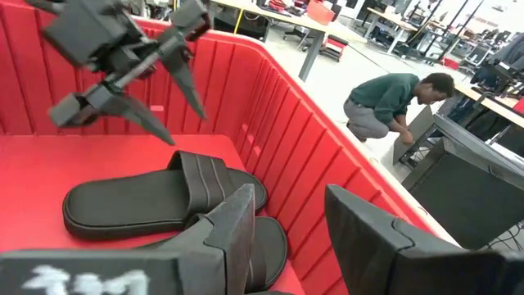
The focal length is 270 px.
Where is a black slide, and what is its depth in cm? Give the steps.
Pixel: (144, 204)
Edge pixels: (64, 217), (249, 174)
Apparent size = sqrt((249 - 64)**2 + (217 - 174)**2) = 190 px
True size ~ 25.0 cm
Depth = focal length * true size / apparent size = 270 * 25.0 / 190 = 35.5 cm
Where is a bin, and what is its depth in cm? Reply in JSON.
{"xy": [268, 130], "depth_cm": 41.5}
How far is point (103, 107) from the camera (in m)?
0.257
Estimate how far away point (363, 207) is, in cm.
8.0
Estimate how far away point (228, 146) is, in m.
0.518
